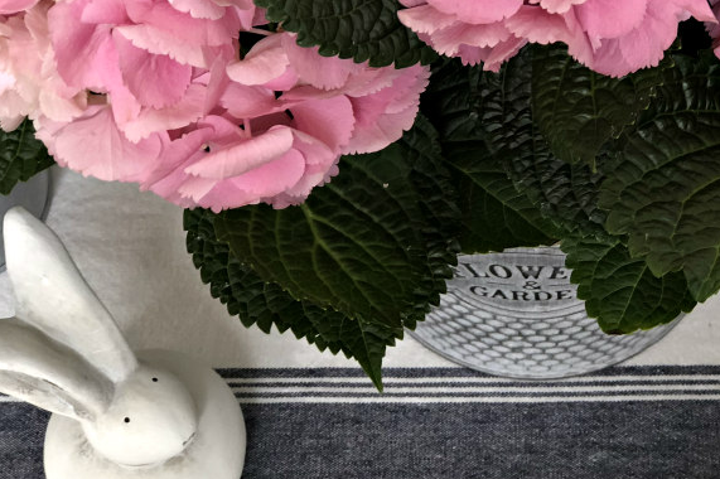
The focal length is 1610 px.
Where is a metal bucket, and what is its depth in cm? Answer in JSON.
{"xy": [522, 320], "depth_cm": 76.2}
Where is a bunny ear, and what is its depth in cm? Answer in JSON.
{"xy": [61, 296], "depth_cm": 69.3}
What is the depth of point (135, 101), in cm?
52.0
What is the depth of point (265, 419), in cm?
83.4
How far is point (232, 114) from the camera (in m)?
0.531
